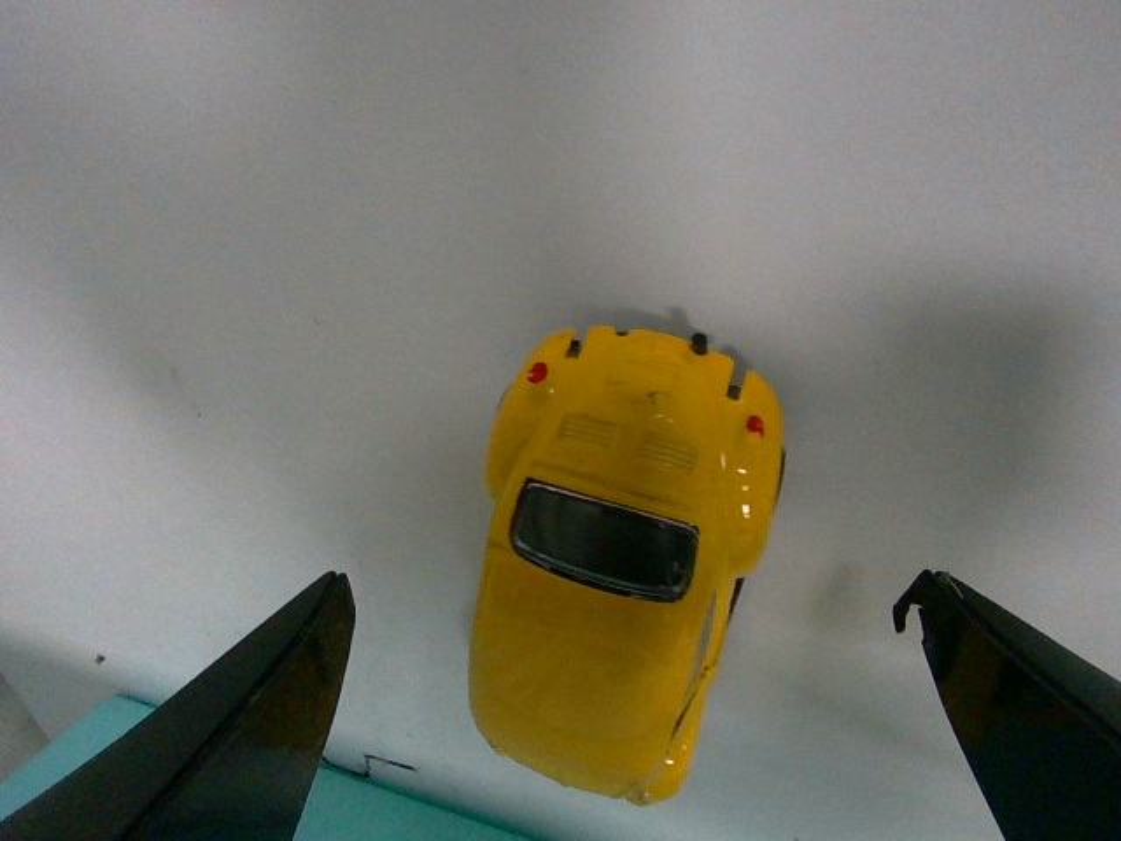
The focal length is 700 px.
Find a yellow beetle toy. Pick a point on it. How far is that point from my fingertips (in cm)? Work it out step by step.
Where the fingertips would meet: pixel (621, 577), depth ≈ 10.2 cm
Yellow beetle toy: pixel (617, 598), depth ≈ 9.5 cm
Ahead = object depth - fingertip depth = 9.5 - 10.2 = -0.7 cm
Right of the fingertips ≈ -0.1 cm
Down from the fingertips ≈ 0.2 cm
Total distance = √(ahead² + right² + down²) = √((-0.7)² + (-0.1)² + 0.2²) = 0.7 cm
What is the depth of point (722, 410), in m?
0.094
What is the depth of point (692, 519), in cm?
9.1
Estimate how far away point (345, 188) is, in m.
0.120
